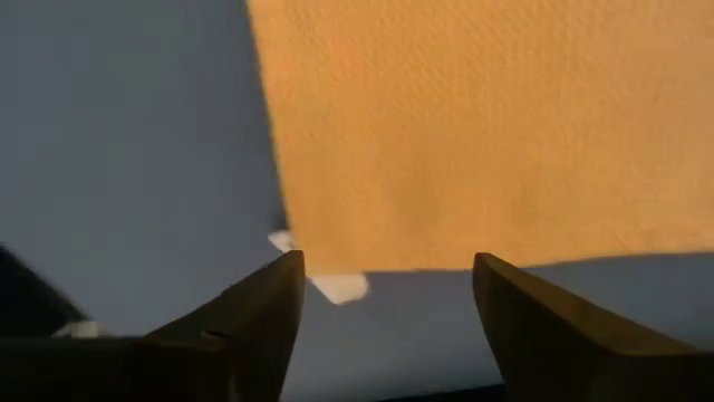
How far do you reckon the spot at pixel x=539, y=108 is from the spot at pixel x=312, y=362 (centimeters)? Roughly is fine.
~18 cm
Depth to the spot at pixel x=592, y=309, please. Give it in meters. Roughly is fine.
~0.07 m
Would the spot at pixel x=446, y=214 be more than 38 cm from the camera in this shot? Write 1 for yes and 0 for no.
0
